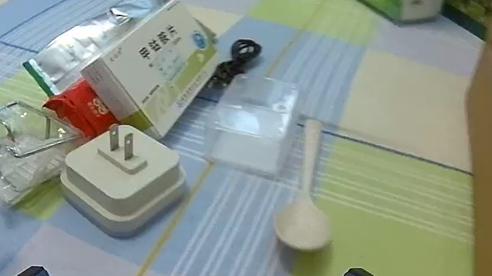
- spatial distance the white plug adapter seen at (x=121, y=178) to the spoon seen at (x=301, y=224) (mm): 109
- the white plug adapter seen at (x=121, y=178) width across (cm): 6.5
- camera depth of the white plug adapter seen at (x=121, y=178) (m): 0.257
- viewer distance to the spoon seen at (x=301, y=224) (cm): 26.2
